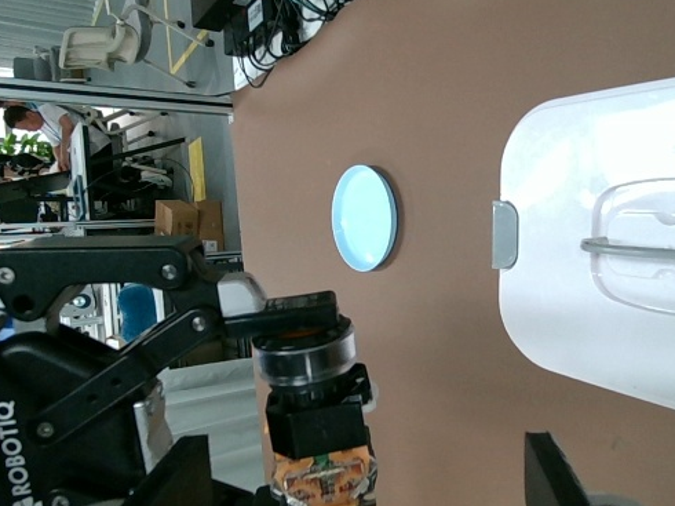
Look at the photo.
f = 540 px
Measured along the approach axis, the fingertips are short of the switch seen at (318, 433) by 0.014 m.
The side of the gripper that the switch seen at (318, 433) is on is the left.
